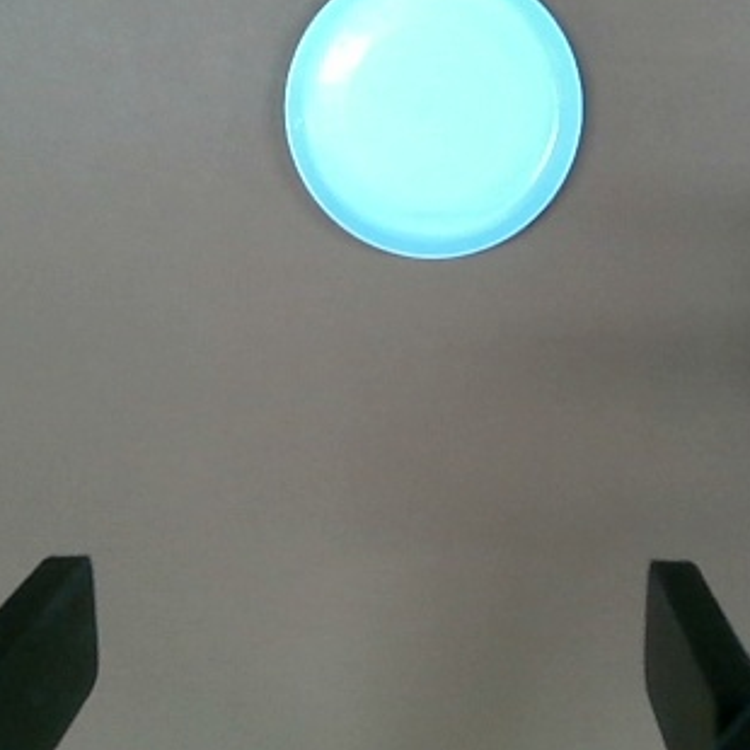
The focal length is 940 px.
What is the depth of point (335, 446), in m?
0.64
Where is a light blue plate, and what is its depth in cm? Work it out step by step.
Position in the image: (434, 90)
Endpoints: (286, 108), (581, 108)
Span in the image = 581 − 286 = 295 px
Actual span ≈ 18.5 cm
Distance from the camera = focal length × actual span ÷ span in the image = 940 × 18.5 ÷ 295 = 58.9 cm
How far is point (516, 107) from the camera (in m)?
0.59
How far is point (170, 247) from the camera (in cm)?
62.1
